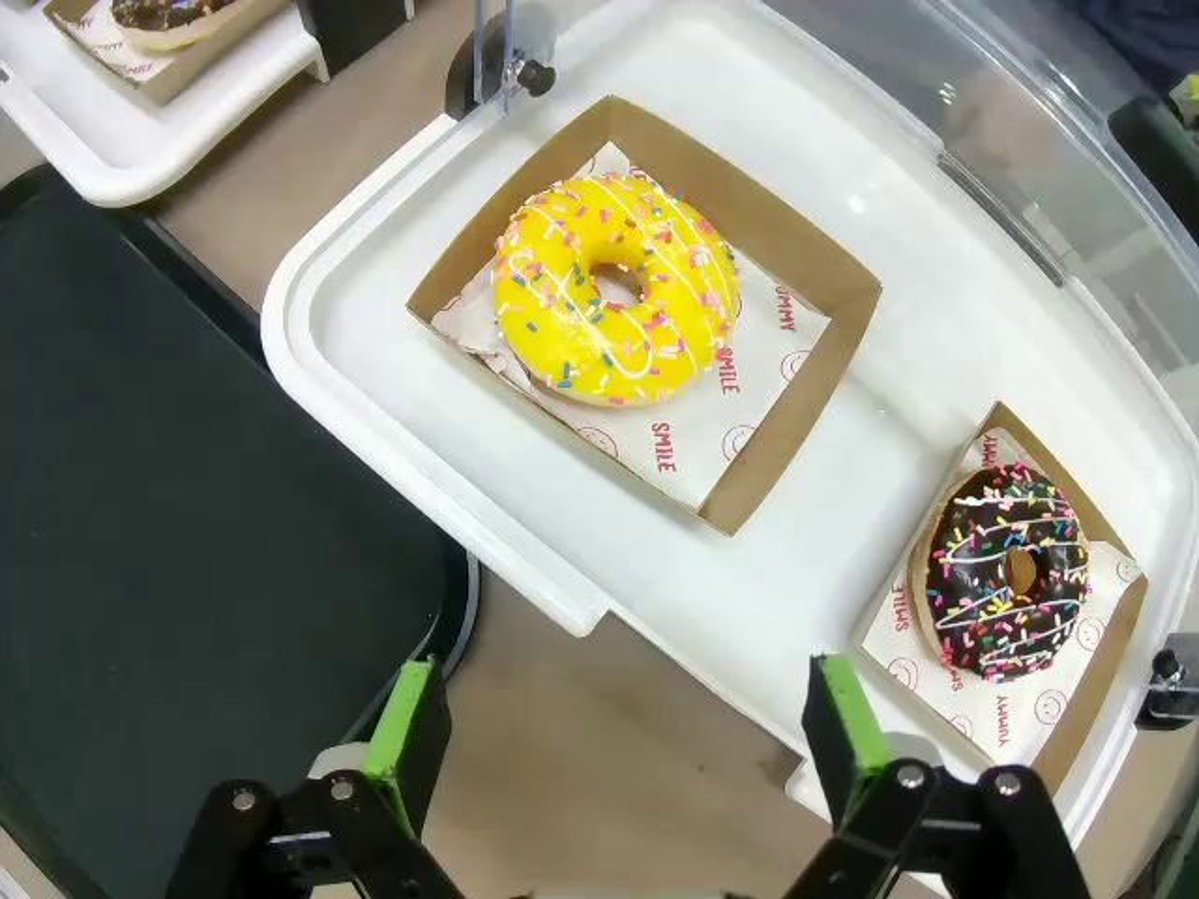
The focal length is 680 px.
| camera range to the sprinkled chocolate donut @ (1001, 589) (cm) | 23.5 |
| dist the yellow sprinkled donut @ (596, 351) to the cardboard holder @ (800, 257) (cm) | 10.5 |
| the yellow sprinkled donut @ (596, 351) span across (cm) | 8.9 |
